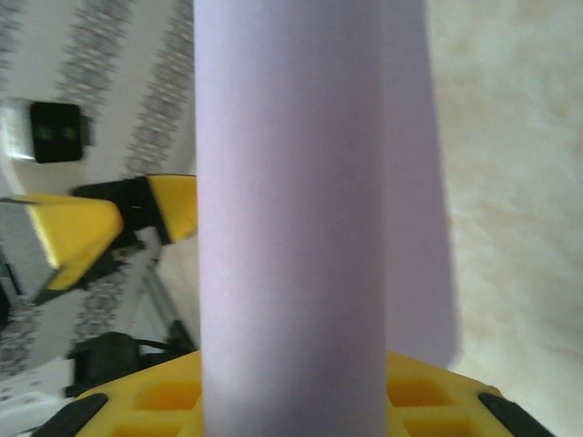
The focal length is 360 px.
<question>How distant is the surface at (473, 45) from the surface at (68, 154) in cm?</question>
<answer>31.4</answer>
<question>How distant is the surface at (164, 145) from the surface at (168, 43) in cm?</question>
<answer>18.6</answer>
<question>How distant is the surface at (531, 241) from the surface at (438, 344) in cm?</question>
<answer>9.1</answer>
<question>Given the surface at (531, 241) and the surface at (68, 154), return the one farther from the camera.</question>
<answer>surface at (68, 154)</answer>
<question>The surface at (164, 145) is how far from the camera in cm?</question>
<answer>70.2</answer>
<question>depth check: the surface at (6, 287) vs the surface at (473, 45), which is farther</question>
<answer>surface at (473, 45)</answer>
